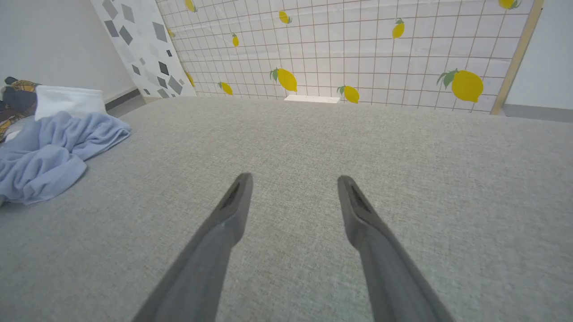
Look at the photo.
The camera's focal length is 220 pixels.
Is point (412, 165) in front of point (232, 29), as seen from the camera?

yes

How far does point (526, 284) lie from the point of view of this shot?

about 10.1 centimetres

Determine whether point (342, 121) or point (279, 196) is closer to the camera.

point (279, 196)

